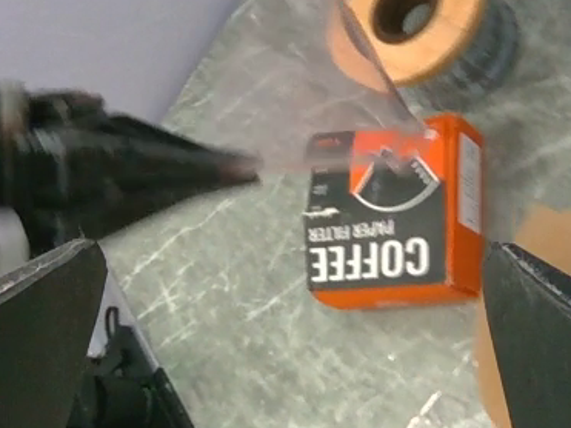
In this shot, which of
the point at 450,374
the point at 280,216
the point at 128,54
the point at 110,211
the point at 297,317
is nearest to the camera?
the point at 110,211

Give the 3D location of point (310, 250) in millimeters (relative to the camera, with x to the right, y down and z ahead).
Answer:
(21, 30, 562)

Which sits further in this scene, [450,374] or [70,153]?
[450,374]

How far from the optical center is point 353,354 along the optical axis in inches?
22.69

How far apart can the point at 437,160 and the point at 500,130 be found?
7.5 cm

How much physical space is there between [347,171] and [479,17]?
166 mm

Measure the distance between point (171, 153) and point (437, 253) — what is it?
9.84 inches

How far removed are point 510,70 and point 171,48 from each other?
44.5 cm

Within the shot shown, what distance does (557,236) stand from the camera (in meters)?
0.266

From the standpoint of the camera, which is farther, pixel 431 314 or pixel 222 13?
pixel 222 13

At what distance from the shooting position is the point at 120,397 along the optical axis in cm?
69.0

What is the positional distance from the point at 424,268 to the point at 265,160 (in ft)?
0.664

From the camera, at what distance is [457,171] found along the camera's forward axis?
19.47 inches

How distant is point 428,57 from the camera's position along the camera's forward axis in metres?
0.462

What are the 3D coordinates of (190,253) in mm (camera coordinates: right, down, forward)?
(-105, 42, 753)

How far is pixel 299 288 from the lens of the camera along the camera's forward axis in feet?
2.077

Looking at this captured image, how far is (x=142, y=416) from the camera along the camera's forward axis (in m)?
0.707

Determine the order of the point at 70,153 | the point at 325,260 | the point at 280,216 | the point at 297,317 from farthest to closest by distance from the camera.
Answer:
the point at 280,216 → the point at 297,317 → the point at 325,260 → the point at 70,153

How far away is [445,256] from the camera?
478 millimetres

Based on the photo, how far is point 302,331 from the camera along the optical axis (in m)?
0.619

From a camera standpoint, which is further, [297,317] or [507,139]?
[297,317]

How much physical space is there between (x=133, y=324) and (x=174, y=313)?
7.3cm

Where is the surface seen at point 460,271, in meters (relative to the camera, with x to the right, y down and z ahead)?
(0.128, 0.041, 0.482)
